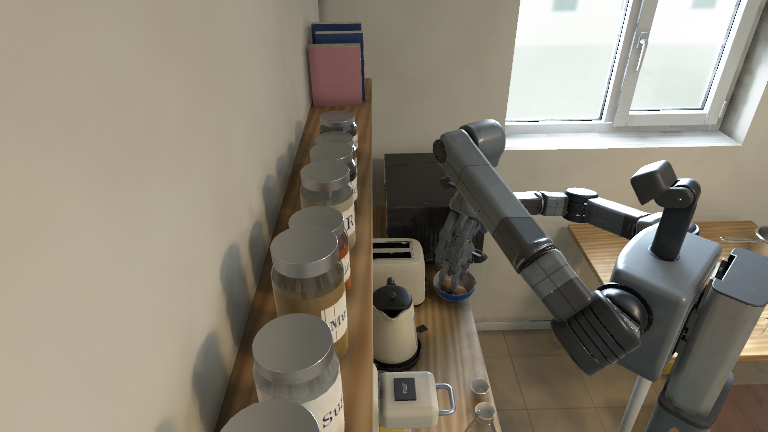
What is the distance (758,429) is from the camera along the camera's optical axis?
70.81 inches

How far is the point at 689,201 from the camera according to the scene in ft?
3.524

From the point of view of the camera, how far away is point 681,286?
1.091 metres

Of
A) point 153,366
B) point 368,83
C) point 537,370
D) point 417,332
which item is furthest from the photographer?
point 537,370

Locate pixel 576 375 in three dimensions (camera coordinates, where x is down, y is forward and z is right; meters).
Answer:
(0.823, 2.575, 0.994)

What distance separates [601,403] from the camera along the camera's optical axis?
2431mm

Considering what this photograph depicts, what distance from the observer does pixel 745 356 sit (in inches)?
67.36

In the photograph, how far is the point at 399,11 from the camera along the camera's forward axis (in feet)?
6.366

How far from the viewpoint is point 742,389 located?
1946 mm

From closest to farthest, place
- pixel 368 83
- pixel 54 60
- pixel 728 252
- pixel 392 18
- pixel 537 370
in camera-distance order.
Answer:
pixel 54 60, pixel 368 83, pixel 392 18, pixel 728 252, pixel 537 370

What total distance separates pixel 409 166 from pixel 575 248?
38.55 inches

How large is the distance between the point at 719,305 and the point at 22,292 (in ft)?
3.927

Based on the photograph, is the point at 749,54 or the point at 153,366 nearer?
the point at 153,366

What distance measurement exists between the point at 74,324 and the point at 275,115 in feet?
2.512

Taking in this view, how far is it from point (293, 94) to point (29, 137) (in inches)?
40.34

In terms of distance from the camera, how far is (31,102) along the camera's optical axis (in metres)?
0.307

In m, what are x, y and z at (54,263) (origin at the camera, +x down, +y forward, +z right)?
(0.031, 0.325, -0.215)

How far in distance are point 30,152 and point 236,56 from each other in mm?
505

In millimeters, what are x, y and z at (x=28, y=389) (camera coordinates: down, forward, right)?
(104, 299, -213)

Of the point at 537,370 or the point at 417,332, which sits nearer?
the point at 417,332

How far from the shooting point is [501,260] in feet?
8.532

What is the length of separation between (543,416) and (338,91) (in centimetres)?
180.3

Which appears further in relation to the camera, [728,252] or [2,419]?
[728,252]
